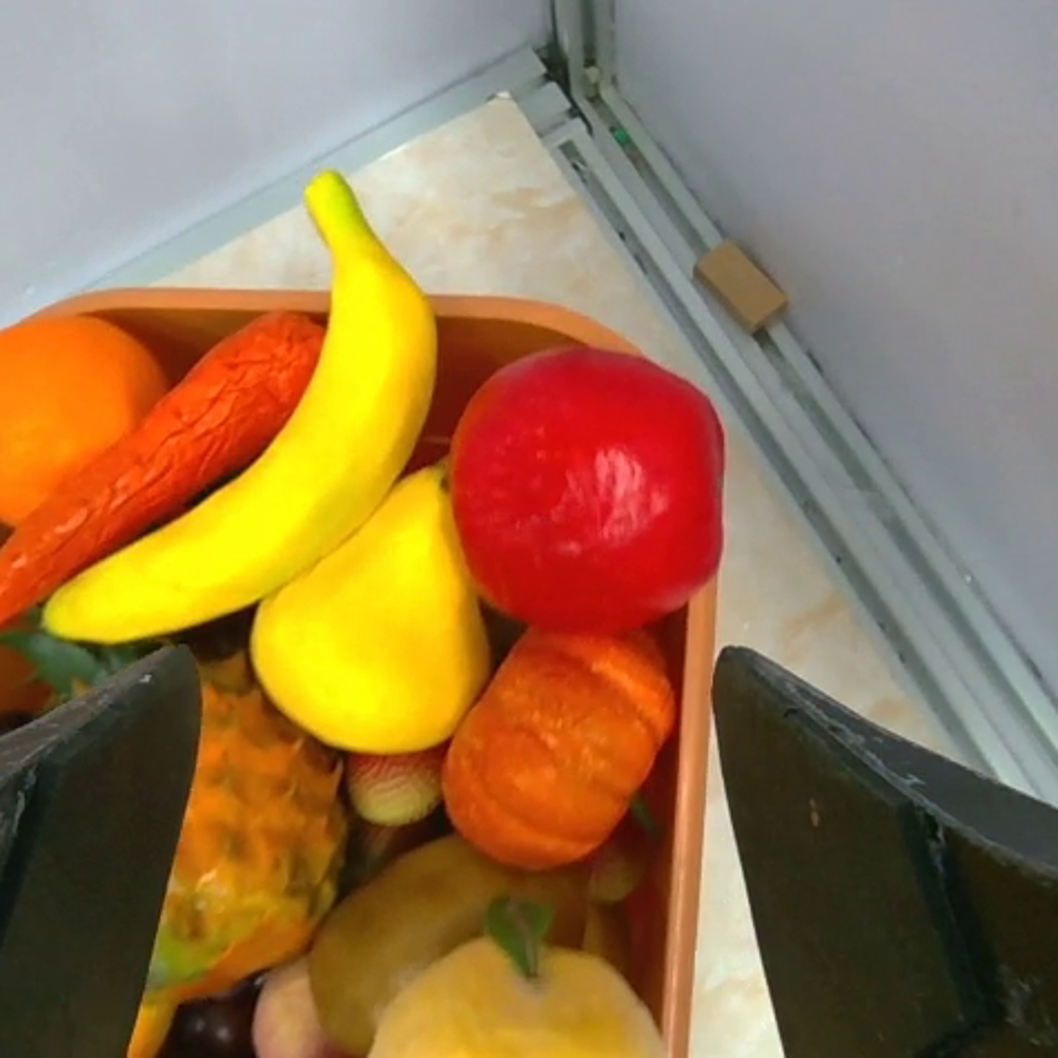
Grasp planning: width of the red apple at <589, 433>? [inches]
Something like 2.7 in.
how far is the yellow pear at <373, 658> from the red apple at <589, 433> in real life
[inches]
3.7 in or so.
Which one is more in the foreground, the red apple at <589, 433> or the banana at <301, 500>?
Should be the red apple.
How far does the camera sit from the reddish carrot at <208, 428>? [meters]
Roughly 0.299 m from the viewpoint.
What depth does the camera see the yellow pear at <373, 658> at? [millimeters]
The yellow pear at <373, 658> sits about 278 mm away.
